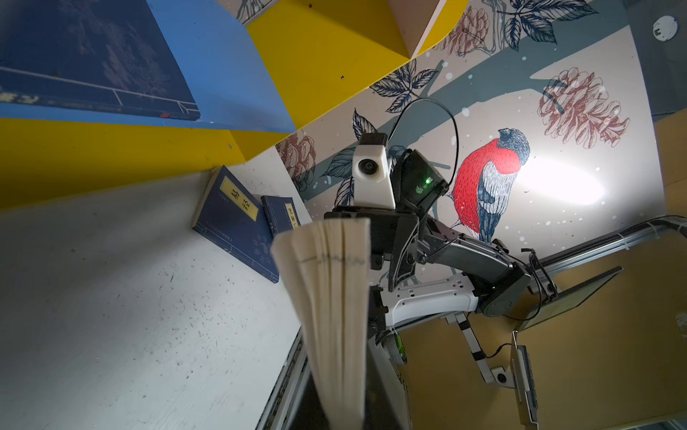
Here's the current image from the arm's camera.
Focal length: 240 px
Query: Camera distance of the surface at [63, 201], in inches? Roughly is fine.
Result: Roughly 9 inches from the viewpoint.
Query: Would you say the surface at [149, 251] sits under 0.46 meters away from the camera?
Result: yes
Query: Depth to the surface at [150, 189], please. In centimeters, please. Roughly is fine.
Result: Somewhere near 31 centimeters.
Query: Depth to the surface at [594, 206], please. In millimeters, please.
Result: 700 millimeters.
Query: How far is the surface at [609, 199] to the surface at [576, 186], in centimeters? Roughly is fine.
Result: Estimated: 10 centimeters.
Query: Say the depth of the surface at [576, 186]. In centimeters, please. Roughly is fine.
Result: Looks like 69 centimeters.
